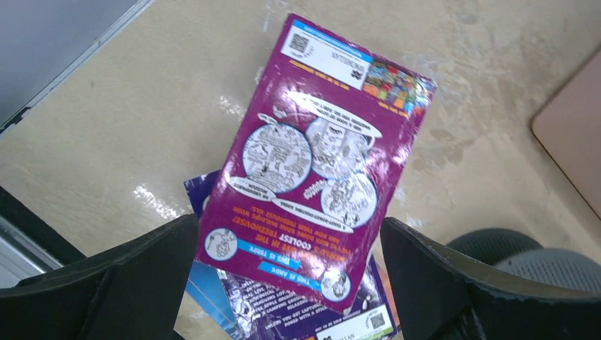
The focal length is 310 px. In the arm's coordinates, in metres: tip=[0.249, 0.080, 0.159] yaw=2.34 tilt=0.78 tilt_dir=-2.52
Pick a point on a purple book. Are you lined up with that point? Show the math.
Purple book: at (318, 162)
Spot straight below the gripper: (278, 196)
Offset right in the picture ≈ 0.030 m
Offset up in the picture ≈ 0.025 m
Picture right, in the arm's axes = (cos(yaw), sin(yaw)) = (cos(2.34), sin(2.34)) = (-0.696, 0.718)
Picture up, in the arm's axes = (-sin(yaw), cos(yaw)) = (-0.718, -0.696)
Move = offset right × picture right + offset up × picture up = 0.030 × (-0.696, 0.718) + 0.025 × (-0.718, -0.696) = (-0.039, 0.004) m
New position = tip + move = (0.249, 0.080) + (-0.039, 0.004) = (0.210, 0.084) m
Distance to move = √((-0.039)² + 0.004²) = 0.039 m
Lined up (within 0.02 m)? 0.039 ≥ 0.02, so no
